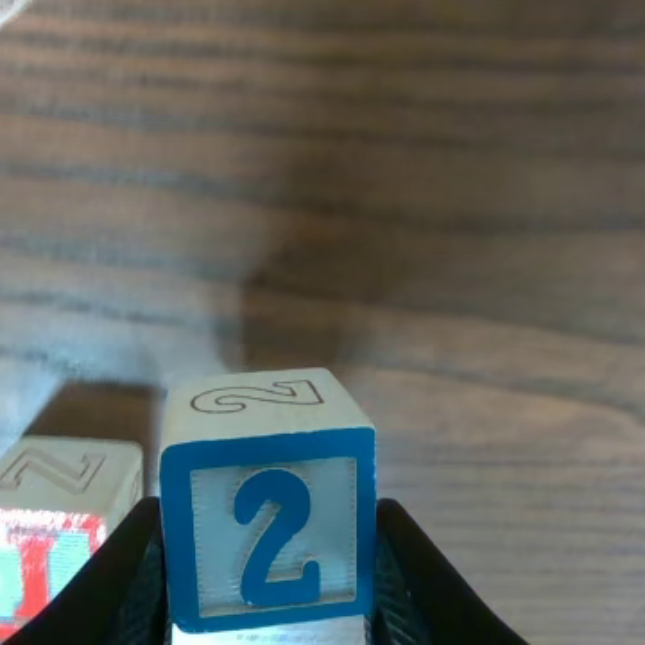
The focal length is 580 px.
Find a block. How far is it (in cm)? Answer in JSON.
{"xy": [267, 482], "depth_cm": 7.8}
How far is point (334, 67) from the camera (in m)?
0.12
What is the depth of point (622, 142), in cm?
11.7
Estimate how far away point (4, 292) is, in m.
0.13
